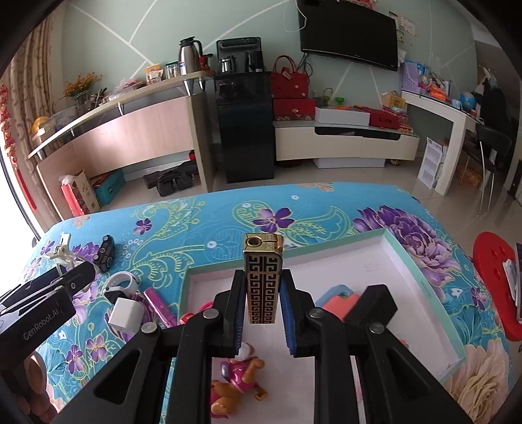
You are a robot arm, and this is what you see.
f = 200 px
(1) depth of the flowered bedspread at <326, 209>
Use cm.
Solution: 34.4 cm
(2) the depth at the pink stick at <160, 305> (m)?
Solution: 0.221 m
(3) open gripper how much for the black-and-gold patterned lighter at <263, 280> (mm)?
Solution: 18 mm
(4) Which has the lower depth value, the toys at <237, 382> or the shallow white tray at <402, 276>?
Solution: the toys
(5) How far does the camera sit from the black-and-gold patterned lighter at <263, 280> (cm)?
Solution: 10.6 cm
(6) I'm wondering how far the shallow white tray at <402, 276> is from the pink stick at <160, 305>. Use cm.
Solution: 33.3 cm
